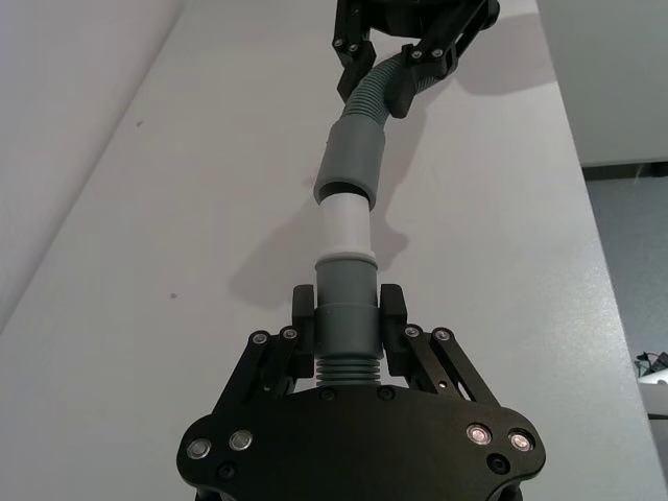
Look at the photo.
Q: What's the distance from my viewpoint to point (330, 269)?
A: 16.6 cm
Q: From the camera's point of view, which is nearer: point (236, 430) or point (268, 184)?
A: point (236, 430)
Q: What is the direct line distance between point (236, 430) and point (330, 269)?
A: 7.7 cm
Q: Which one is more distant from the lens: point (569, 386) or point (443, 309)?
A: point (443, 309)
Q: I'd like the distance from the camera to point (591, 374).
A: 24.3 cm
Q: Please determine how far apart point (569, 386) and point (572, 478) are.
A: 5.0 cm
Q: Give me the direct distance from point (268, 184) to point (443, 309).
A: 21.6 cm
Q: Point (572, 478) — depth?
A: 21.5 cm
